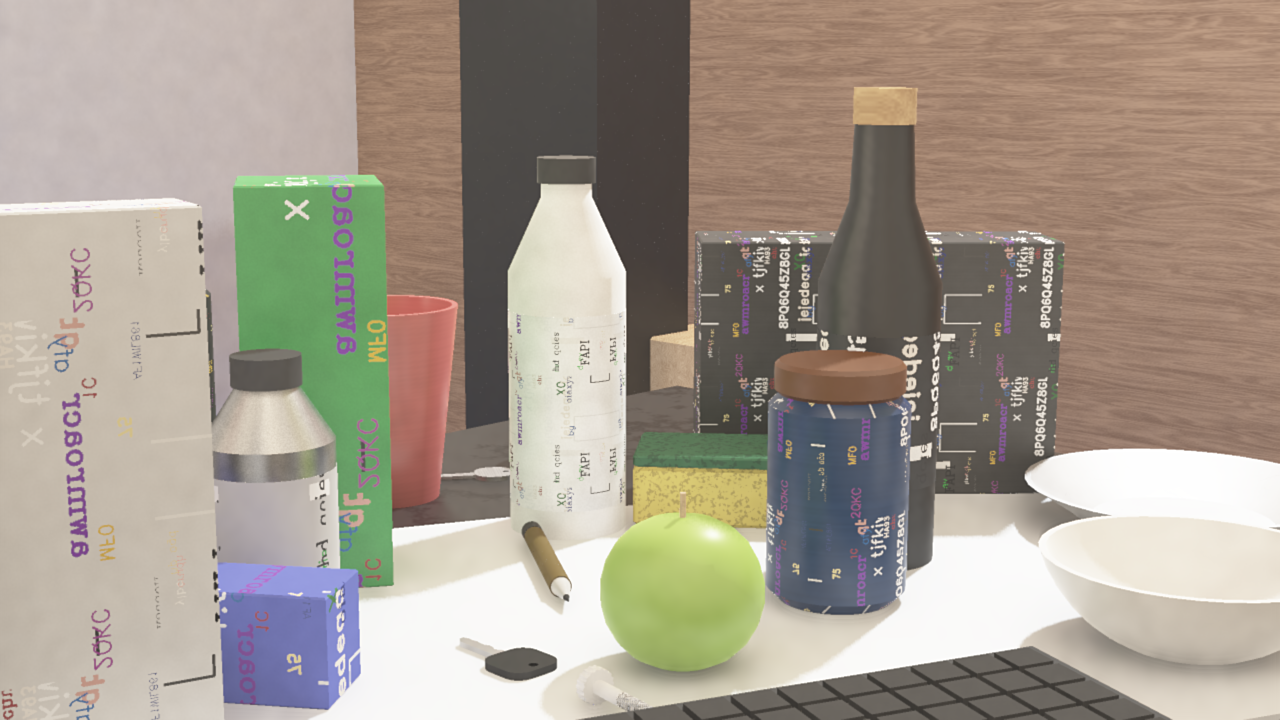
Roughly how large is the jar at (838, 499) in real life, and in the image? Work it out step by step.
True size ≈ 11.8 cm
Opposite edges: (836, 614), (841, 350)
Size in pixels = √((841 − 836)² + (614 − 350)²) = 264 px
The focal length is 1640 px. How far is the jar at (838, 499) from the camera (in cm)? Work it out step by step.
Distance = focal length × true size ÷ size in pixels = 1640 × 11.8 ÷ 264 = 73.3 cm
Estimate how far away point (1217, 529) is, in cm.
74.4
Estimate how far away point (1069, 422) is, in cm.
333.5
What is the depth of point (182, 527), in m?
0.570
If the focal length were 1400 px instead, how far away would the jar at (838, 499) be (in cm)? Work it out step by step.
Distance = focal length × true size ÷ size in pixels = 1400 × 11.8 ÷ 264 = 62.6 cm
